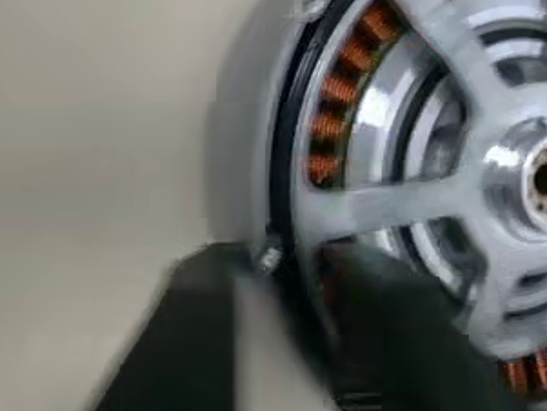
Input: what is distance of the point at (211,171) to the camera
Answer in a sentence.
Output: The point at (211,171) lies at roughly 12.7 cm from the camera.
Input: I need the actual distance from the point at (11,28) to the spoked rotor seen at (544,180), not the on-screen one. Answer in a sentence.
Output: The distance from the point at (11,28) to the spoked rotor seen at (544,180) is 8.7 cm.
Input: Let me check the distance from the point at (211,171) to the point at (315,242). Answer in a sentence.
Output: Going straight from the point at (211,171) to the point at (315,242) covers 2.7 cm.
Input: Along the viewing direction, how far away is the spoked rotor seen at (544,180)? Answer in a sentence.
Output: In this image, the depth of the spoked rotor seen at (544,180) is roughly 11.6 cm.
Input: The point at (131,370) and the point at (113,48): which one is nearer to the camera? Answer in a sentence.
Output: In this photo, of the point at (131,370) and the point at (113,48), the one closer to the camera is the point at (131,370).
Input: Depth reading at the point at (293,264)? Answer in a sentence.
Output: The range from the camera to the point at (293,264) is 11.0 cm.
